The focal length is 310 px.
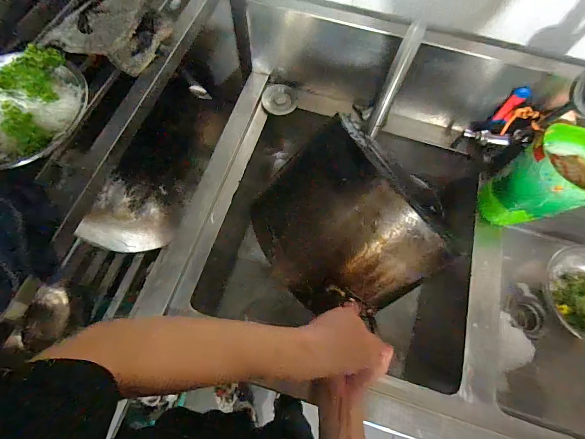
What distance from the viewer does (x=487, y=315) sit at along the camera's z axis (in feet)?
1.901

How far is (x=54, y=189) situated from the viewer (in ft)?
1.292

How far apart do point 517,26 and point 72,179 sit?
0.807m

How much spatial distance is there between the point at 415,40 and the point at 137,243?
0.671 metres

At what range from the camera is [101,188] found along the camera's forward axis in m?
0.668

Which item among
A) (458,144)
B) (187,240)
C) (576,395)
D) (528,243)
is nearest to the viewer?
(187,240)

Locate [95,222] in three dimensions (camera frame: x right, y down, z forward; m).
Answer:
(-0.427, 0.006, 0.686)

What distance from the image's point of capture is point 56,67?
388 millimetres

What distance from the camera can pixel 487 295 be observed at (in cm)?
58.8

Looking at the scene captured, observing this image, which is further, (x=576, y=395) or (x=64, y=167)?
(x=576, y=395)

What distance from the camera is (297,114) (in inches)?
29.42

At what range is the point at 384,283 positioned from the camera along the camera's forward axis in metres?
0.459

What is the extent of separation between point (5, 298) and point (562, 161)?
2.747ft

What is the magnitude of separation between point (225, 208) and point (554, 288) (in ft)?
2.904

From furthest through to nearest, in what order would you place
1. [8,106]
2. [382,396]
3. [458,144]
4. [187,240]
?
[458,144], [187,240], [382,396], [8,106]

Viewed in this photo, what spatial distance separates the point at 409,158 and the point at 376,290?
0.427 m

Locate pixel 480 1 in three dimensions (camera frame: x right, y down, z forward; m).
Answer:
(0.356, -0.413, 0.568)

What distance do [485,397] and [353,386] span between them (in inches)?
10.85

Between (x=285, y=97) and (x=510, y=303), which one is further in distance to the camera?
(x=510, y=303)

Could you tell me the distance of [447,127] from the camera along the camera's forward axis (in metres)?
0.718

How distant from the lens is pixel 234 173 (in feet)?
2.165

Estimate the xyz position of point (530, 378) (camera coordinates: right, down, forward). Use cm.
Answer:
(64.1, 42.5, 85.7)

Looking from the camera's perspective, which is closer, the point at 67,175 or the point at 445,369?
the point at 67,175
